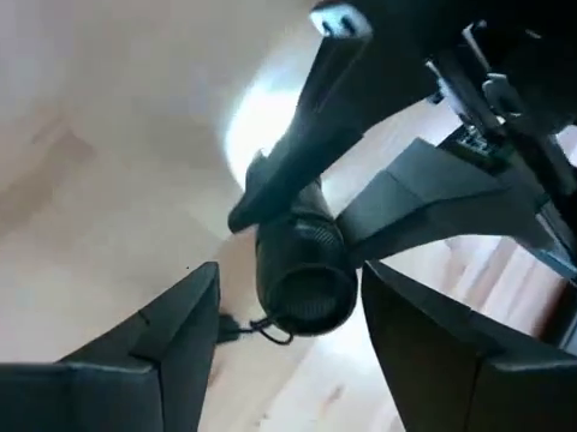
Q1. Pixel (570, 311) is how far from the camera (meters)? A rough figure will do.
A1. Roughly 0.40 metres.

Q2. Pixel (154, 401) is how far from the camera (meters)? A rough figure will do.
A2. Roughly 0.05 metres.

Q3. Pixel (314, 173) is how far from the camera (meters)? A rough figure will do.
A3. Roughly 0.12 metres.

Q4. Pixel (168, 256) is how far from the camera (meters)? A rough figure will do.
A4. Roughly 0.19 metres.

